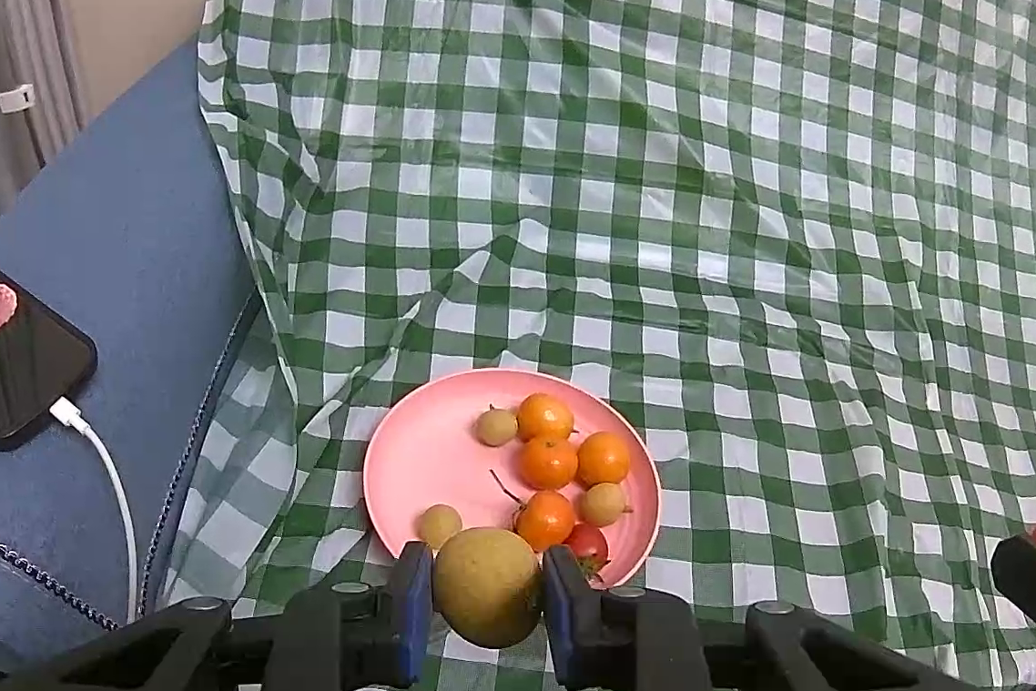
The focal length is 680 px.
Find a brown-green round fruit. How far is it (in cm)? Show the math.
Pixel: (486, 569)
Edges: (486, 527), (486, 647)
Size in pixels = 647 - 527 = 120 px
True size ≈ 2.4 cm
Distance from the camera = focal length · true size / size in pixels = 680 · 2.4 / 120 = 13.6 cm
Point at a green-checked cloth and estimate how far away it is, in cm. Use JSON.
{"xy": [703, 126], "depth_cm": 62.8}
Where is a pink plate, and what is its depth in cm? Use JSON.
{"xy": [425, 454], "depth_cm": 46.6}
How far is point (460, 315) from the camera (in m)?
0.570
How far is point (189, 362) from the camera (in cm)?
41.1
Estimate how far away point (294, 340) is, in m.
0.514
